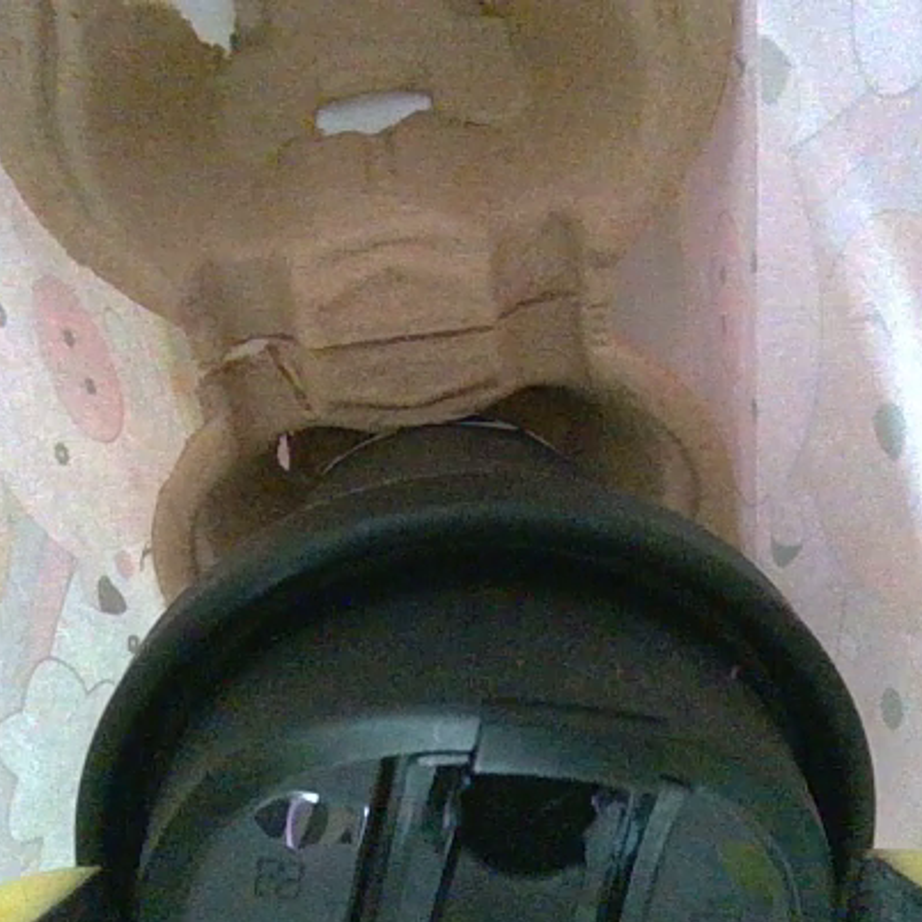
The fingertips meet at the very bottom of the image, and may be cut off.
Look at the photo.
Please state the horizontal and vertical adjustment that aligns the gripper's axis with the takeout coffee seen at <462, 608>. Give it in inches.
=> left by 0.1 in, up by 1.2 in
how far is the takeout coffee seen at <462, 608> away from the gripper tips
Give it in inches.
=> approx 1.3 in
